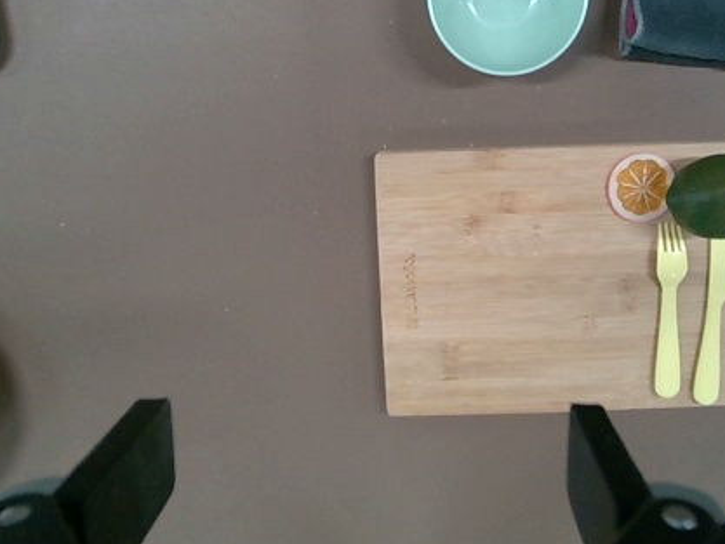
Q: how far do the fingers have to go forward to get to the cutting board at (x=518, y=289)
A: 40.9cm
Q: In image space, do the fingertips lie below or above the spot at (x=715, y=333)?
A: below
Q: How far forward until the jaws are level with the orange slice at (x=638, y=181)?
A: 39.6cm
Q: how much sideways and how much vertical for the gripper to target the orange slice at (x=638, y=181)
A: 19.5cm right, then 0.8cm up
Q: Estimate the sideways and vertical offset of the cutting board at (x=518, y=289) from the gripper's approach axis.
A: 9.9cm right, then 8.7cm down
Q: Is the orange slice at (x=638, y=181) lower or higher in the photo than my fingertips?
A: higher
